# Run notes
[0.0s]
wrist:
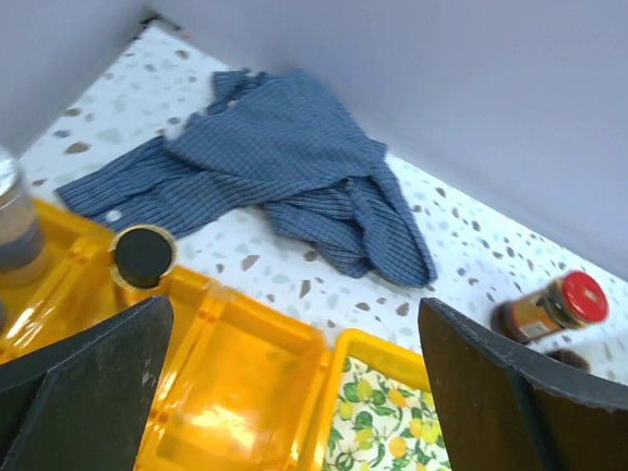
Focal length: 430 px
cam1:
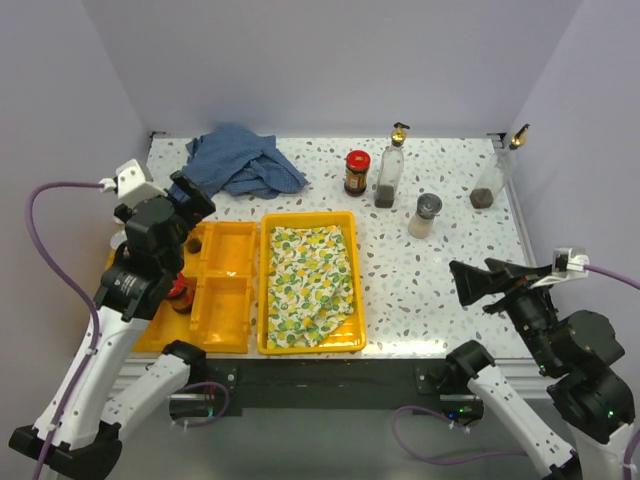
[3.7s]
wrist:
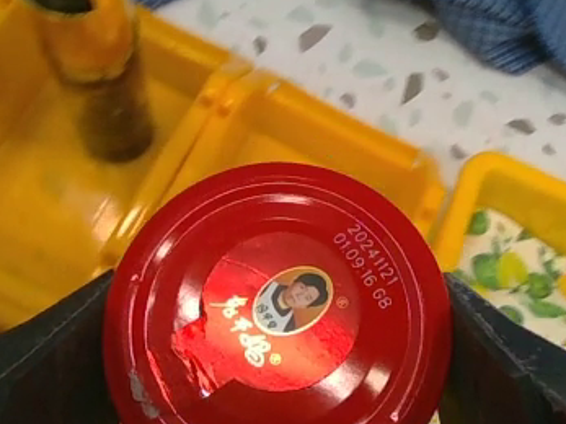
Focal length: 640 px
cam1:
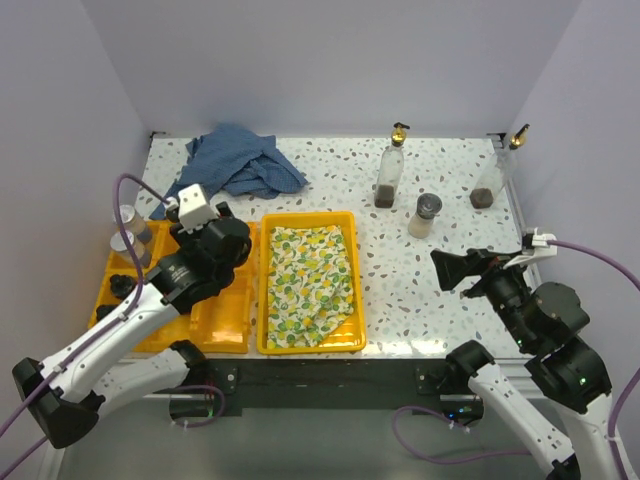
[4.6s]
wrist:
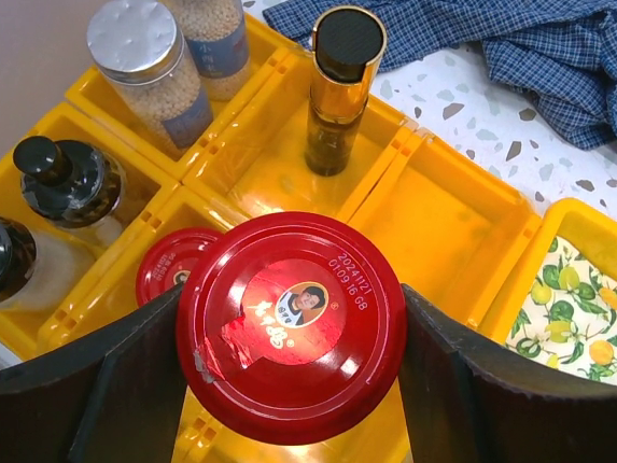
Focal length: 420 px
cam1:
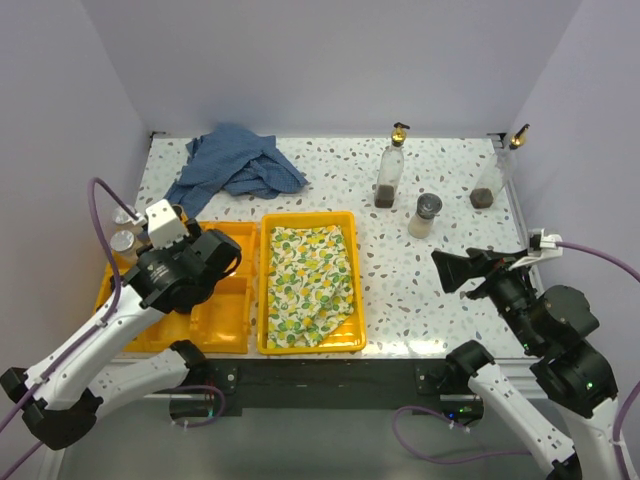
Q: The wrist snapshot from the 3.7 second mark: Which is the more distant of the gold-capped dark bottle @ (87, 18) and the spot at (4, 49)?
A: spot at (4, 49)
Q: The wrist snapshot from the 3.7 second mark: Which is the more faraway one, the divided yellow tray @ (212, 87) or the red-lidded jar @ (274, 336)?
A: divided yellow tray
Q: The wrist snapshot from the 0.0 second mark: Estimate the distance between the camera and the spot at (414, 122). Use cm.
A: 66.8
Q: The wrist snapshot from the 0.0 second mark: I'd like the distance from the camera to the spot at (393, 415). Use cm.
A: 46.0
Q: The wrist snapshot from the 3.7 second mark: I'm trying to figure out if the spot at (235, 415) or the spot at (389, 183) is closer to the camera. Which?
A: spot at (235, 415)
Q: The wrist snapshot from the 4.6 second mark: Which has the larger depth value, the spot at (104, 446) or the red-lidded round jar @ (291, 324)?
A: red-lidded round jar @ (291, 324)
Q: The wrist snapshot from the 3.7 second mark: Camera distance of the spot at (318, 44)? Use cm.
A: 41.7
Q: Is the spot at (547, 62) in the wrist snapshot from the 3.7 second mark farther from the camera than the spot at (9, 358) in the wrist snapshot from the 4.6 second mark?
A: Yes
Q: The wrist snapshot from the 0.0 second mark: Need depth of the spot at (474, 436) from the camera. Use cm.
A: 9.7
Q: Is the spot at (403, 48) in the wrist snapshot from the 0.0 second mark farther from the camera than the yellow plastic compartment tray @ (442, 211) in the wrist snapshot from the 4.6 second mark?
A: Yes
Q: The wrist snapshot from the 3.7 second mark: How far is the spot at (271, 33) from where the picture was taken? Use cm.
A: 41.5
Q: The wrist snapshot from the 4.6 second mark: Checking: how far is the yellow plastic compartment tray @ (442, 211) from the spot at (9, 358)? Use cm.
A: 40.2
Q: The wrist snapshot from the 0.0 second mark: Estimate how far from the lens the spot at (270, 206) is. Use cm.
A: 51.4
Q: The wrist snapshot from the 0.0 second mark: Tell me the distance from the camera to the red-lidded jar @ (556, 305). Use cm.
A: 49.8
